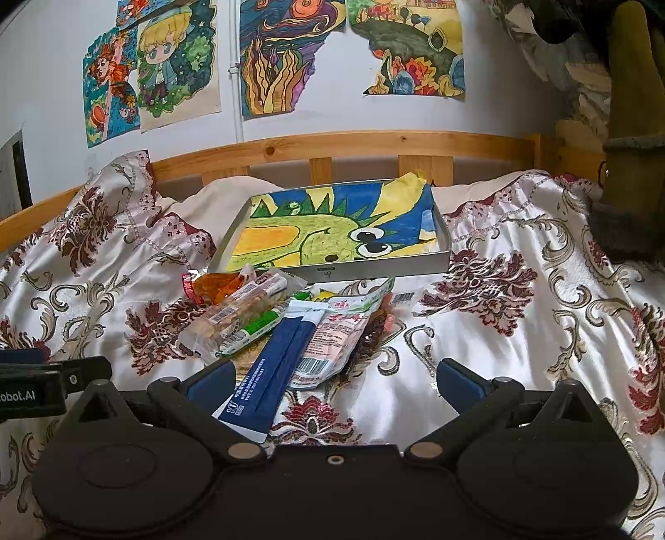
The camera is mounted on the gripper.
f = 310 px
Query: depth of the point at <270, 408>
a) 224 millimetres
b) 443 millimetres
Result: a) 224 millimetres
Query: Hey, which is nearer the camera, the point at <407, 438> or the point at <309, 212>?
a) the point at <407, 438>
b) the point at <309, 212>
Result: a) the point at <407, 438>
Query: The point at <232, 207> is less than 200 millimetres from camera, true?
a) Yes
b) No
Result: b) No
Query: How much farther from the camera is the point at <449, 413> than the point at <192, 384>?
a) 115 millimetres
b) 227 millimetres
Result: a) 115 millimetres
Query: Estimate the distance between the camera and the point at <208, 167>.
a) 1367 millimetres
b) 626 millimetres
c) 286 millimetres
d) 131 millimetres
Result: b) 626 millimetres
Query: Estimate the distance that separates the point at <270, 408> and the point at <192, 384>.
a) 1467 millimetres
b) 310 millimetres
c) 143 millimetres
d) 674 millimetres
Result: c) 143 millimetres
